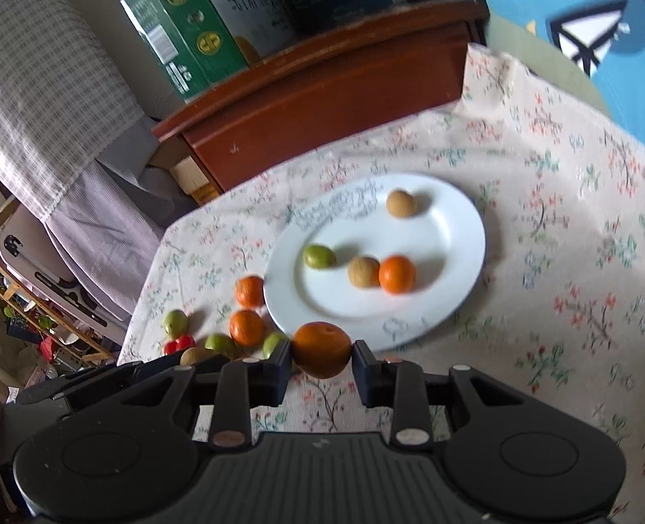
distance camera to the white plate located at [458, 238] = 9.5 inches.
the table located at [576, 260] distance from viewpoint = 7.3 inches.
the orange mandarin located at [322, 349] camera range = 5.3 inches.
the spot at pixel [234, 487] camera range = 1.6 inches.
